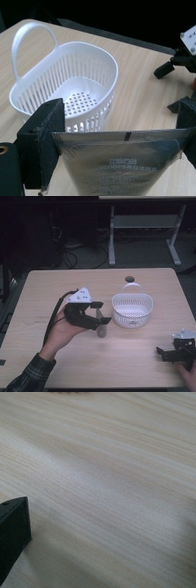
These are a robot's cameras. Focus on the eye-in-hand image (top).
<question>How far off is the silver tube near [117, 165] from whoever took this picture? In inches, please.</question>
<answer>Roughly 3.0 inches.</answer>
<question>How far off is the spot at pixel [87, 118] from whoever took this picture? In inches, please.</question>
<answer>Roughly 9.0 inches.</answer>
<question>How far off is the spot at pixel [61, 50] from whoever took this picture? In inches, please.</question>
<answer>Roughly 12.2 inches.</answer>
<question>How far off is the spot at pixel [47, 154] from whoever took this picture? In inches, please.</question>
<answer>Roughly 3.0 inches.</answer>
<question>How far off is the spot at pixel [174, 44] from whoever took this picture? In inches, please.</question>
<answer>Roughly 54.1 inches.</answer>
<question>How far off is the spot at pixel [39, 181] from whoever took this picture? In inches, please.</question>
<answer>Roughly 2.8 inches.</answer>
